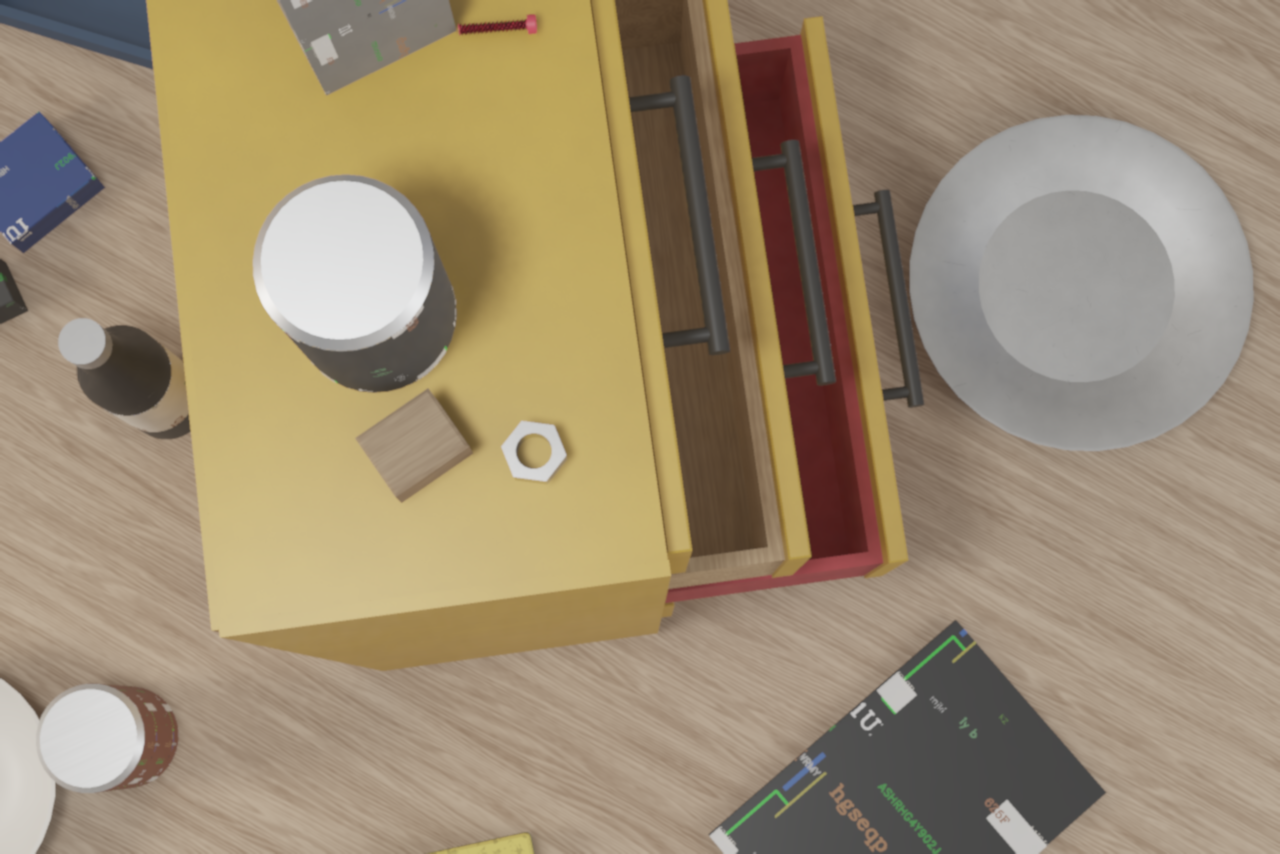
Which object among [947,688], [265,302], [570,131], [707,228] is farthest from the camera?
[947,688]

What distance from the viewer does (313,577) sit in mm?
883

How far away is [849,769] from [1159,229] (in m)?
0.474

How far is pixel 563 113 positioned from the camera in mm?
916

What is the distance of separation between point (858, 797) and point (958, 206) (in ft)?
1.477

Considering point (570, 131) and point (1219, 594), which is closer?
point (570, 131)

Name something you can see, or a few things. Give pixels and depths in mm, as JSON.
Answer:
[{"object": "can", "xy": [356, 282], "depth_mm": 791}, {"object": "bottle", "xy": [129, 376], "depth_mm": 1303}]

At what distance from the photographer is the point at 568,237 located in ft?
2.976

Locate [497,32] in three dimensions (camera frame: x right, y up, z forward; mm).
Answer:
(-68, 187, 922)

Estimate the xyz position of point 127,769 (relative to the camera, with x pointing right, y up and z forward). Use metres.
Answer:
(-0.349, -0.233, 1.323)

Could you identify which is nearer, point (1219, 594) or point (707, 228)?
point (707, 228)

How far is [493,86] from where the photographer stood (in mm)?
918

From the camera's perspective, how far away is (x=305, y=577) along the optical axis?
34.76 inches

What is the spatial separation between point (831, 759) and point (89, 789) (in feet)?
1.719

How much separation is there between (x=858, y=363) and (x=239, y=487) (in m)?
0.445

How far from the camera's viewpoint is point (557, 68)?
0.919m

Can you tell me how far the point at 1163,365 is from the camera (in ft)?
4.818

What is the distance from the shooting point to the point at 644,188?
119.7cm
